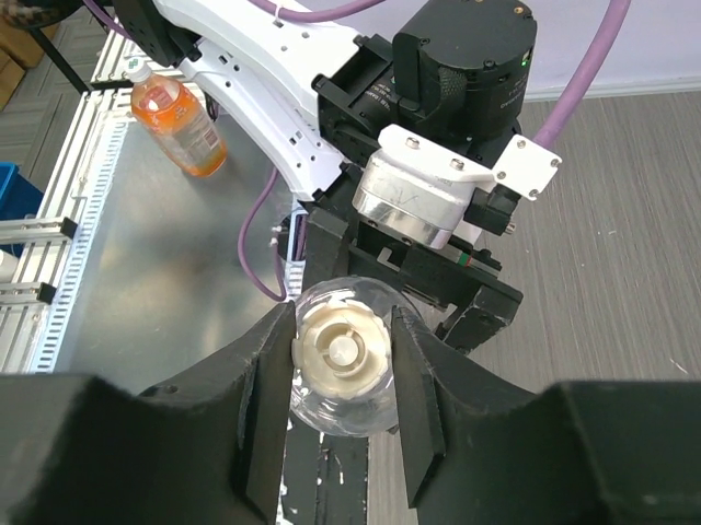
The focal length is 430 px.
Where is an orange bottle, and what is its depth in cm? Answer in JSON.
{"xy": [164, 104], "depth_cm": 59.2}
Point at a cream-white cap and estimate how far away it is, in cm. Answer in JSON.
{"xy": [342, 347], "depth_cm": 13.6}
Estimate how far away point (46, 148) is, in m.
1.975
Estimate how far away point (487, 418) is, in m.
0.045
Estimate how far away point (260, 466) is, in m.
0.087
